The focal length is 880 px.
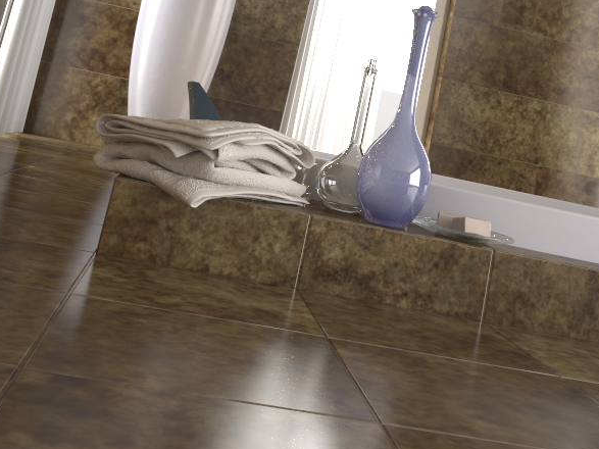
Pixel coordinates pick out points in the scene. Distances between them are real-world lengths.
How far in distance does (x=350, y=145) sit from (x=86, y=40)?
10.3 feet

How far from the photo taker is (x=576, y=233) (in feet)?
5.84

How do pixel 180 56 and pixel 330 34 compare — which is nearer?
pixel 180 56

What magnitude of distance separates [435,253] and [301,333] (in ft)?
1.42

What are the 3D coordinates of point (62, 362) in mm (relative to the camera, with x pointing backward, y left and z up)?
(-917, 219, -120)

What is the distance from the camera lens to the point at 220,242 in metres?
1.56

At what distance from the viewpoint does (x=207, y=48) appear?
4284mm

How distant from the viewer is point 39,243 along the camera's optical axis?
1.52m

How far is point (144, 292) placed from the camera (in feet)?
4.29

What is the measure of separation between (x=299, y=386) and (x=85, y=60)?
3.89m

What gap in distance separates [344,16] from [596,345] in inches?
131

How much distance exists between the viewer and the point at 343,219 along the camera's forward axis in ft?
5.21

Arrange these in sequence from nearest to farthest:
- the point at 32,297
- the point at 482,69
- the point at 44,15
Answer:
the point at 32,297 < the point at 44,15 < the point at 482,69

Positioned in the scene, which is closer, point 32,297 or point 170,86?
point 32,297

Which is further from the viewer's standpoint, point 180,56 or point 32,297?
point 180,56

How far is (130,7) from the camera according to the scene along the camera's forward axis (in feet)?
15.0

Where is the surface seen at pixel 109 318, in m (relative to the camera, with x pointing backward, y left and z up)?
(-1.12, 0.22, -0.10)

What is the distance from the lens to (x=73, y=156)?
3.57 meters

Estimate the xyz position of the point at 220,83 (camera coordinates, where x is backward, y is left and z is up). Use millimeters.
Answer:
(-4688, 421, 724)

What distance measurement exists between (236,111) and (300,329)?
3531 millimetres

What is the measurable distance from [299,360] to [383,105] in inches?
254

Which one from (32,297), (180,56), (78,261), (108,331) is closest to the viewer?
(108,331)

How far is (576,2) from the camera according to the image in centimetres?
488
